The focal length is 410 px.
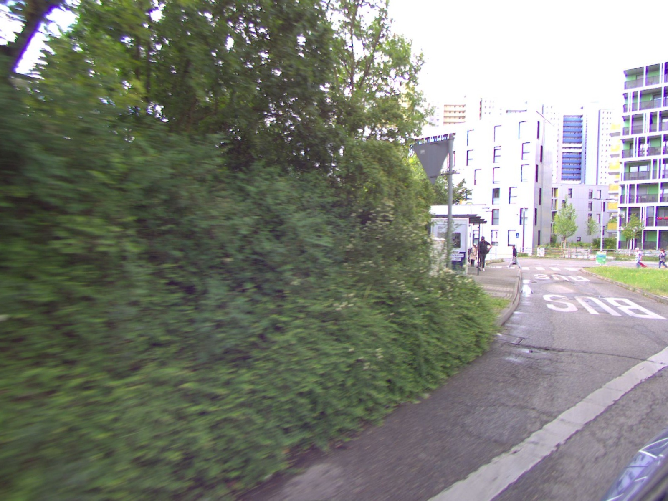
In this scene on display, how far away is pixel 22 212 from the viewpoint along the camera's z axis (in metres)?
2.86

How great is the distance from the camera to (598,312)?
966 centimetres

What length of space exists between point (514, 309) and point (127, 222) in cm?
854

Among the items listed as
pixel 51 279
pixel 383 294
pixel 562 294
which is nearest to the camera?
pixel 51 279

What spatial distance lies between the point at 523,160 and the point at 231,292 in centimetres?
5939

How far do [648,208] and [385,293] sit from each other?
61.1 metres

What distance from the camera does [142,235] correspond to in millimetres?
3909

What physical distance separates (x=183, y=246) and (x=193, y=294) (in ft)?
1.50

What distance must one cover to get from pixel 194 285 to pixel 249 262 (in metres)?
1.04

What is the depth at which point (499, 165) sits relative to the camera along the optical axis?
58.2 metres

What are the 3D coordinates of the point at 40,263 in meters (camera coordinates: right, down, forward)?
(-1.81, 0.07, 2.49)

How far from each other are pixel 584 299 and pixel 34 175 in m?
13.0

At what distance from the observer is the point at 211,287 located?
3303 mm

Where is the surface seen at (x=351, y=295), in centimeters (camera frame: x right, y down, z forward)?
(19, 48, 460)

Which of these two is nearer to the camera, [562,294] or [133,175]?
[133,175]

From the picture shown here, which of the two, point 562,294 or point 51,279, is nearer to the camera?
point 51,279

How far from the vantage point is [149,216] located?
3313 millimetres

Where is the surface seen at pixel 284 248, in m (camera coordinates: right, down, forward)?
(-0.48, -0.02, 3.96)

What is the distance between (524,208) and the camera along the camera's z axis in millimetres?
56251

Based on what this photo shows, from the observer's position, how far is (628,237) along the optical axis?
55455 millimetres

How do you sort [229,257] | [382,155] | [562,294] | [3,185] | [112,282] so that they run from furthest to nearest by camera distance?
1. [562,294]
2. [382,155]
3. [229,257]
4. [112,282]
5. [3,185]

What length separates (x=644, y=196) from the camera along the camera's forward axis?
52.6 meters

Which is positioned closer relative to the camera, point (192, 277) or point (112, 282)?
point (112, 282)
